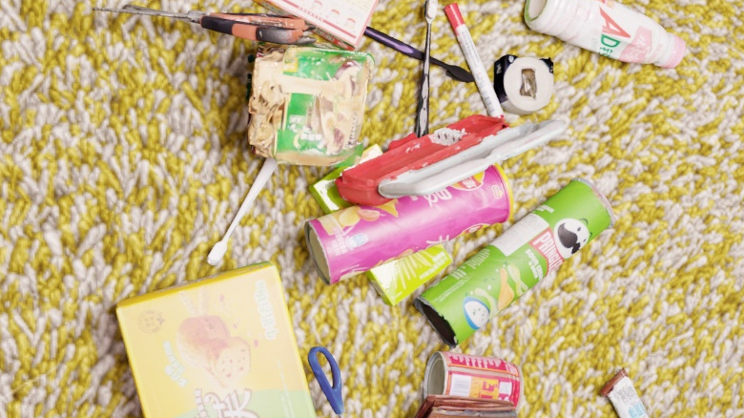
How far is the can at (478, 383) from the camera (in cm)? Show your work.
Edges: (424, 376), (522, 382)
Actual span parallel to the image plane ≈ 10.7 cm
Apparent span = sqrt((522 - 424)^2 + (382 - 376)^2) = 98 px
Focal length ≈ 880 px
Depth = focal length * actual span / apparent span = 880 * 10.7 / 98 = 96.1 cm
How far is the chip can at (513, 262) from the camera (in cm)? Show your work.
Edges: (431, 325), (603, 196)
Actual span parallel to the image plane ≈ 23.8 cm
Apparent span = sqrt((603 - 431)^2 + (325 - 196)^2) = 215 px
Depth = focal length * actual span / apparent span = 880 * 23.8 / 215 = 97.4 cm
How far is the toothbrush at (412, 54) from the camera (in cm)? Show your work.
Edges: (365, 29), (473, 81)
Actual span parallel to the image plane ≈ 13.3 cm
Apparent span = sqrt((473 - 365)^2 + (81 - 29)^2) = 120 px
Depth = focal length * actual span / apparent span = 880 * 13.3 / 120 = 97.5 cm
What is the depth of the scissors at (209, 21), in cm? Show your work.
Edges: (94, 9), (310, 31)
Actual span parallel to the image plane ≈ 20.7 cm
Apparent span = sqrt((310 - 94)^2 + (31 - 9)^2) = 217 px
Depth = focal length * actual span / apparent span = 880 * 20.7 / 217 = 83.9 cm
